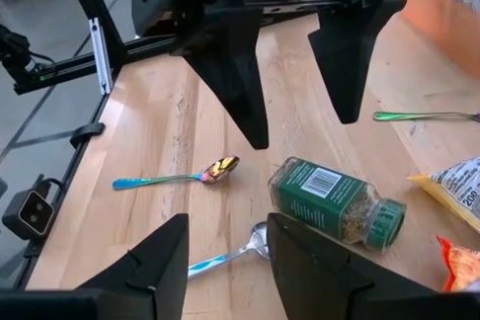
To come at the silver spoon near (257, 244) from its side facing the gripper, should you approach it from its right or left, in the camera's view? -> Left.
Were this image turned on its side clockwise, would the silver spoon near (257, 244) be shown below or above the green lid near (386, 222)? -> Above.
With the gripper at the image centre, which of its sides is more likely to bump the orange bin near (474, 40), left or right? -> Right.
